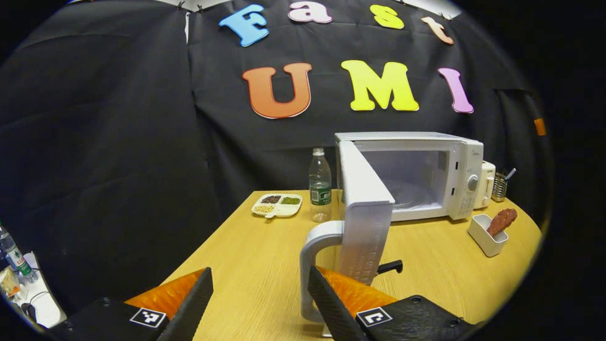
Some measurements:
Report the depth value at the divided snack tray. In millimetres, please. Return JSON.
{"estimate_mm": 607}
